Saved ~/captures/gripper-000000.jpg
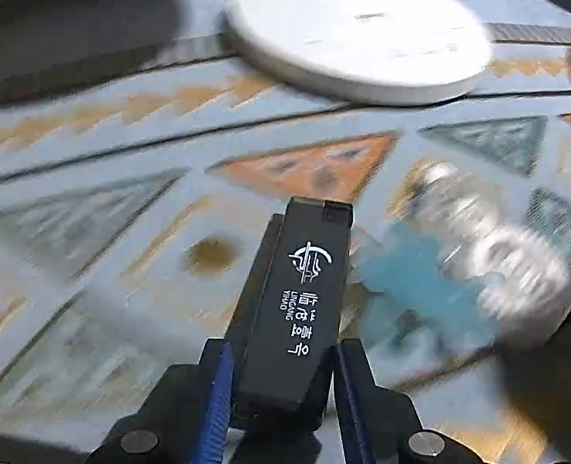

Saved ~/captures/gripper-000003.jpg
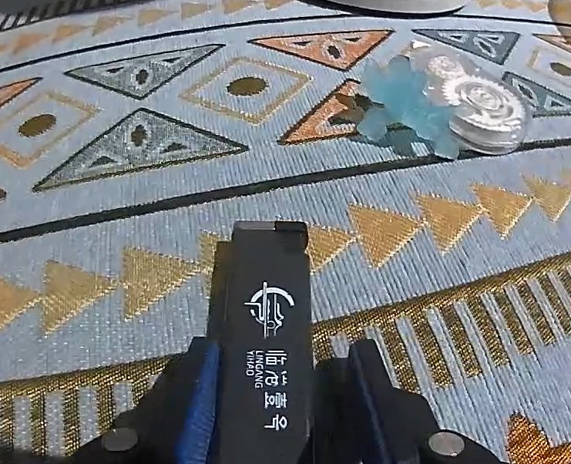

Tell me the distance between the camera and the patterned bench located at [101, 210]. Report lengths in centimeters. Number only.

16

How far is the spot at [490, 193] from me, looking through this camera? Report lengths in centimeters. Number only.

17

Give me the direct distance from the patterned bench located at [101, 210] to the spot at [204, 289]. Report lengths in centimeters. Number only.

5

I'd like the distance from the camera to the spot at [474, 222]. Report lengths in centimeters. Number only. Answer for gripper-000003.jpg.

16

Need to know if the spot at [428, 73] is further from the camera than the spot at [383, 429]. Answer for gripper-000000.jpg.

yes

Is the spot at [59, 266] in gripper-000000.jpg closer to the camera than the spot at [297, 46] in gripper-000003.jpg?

yes

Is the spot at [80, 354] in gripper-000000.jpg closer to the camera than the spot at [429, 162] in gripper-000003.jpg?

yes

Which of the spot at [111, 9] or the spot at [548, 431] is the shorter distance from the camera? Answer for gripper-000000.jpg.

spot at [548, 431]

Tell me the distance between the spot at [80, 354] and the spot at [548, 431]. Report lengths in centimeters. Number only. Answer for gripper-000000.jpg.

15

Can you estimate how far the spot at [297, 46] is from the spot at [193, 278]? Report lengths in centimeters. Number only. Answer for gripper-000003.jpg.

15

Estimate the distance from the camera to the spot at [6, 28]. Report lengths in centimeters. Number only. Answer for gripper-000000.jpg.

25

